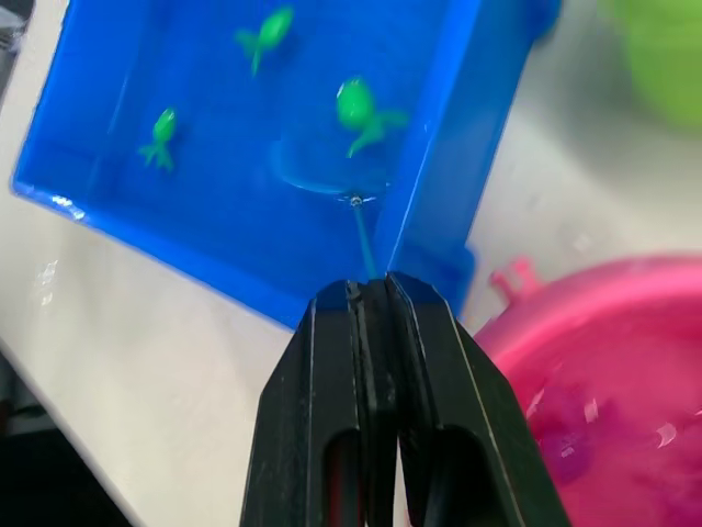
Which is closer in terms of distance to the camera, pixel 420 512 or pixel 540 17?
pixel 420 512

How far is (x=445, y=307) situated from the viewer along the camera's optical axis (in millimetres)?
72

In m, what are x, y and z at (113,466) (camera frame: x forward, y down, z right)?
(0.319, 0.153, -0.177)

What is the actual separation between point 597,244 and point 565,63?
0.080 meters

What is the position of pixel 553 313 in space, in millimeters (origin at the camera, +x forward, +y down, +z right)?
(115, 14, 55)

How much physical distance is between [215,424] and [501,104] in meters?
0.240

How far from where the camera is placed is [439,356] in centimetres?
6.4

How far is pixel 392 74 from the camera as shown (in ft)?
0.670

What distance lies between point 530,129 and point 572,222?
1.82 inches

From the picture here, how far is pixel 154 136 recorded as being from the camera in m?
0.306

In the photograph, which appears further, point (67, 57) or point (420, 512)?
point (67, 57)

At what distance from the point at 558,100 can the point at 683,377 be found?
117 millimetres

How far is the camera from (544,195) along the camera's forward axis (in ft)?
0.590

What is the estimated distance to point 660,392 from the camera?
140 millimetres

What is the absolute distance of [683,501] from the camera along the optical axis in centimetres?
14.0

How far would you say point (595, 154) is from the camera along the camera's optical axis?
0.562 ft

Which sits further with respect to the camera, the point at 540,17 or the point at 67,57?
the point at 67,57
